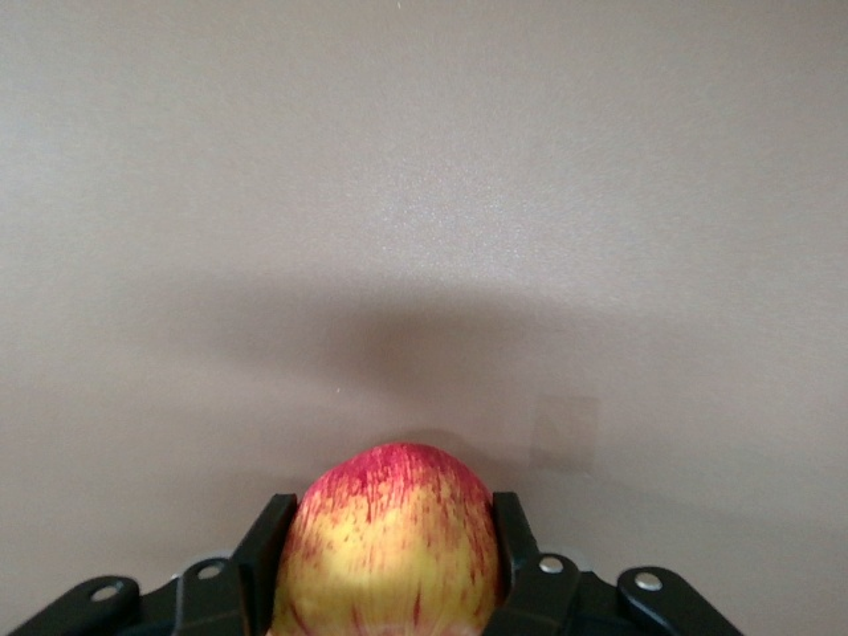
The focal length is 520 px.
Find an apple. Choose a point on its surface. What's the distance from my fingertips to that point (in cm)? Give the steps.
Where the fingertips would meet: pixel (395, 517), depth ~ 16.4 cm
Apple: pixel (390, 555), depth ~ 11.9 cm
Forward = object depth - fingertip depth = 11.9 - 16.4 = -4.5 cm
Right of the fingertips ~ 0.2 cm
Down from the fingertips ~ -0.8 cm
Total distance = sqrt(forward**2 + right**2 + down**2) = sqrt((-4.5)**2 + 0.2**2 + (-0.8)**2) = 4.6 cm
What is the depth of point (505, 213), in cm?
18.4
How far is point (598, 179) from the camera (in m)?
0.18
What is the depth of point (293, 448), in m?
0.20
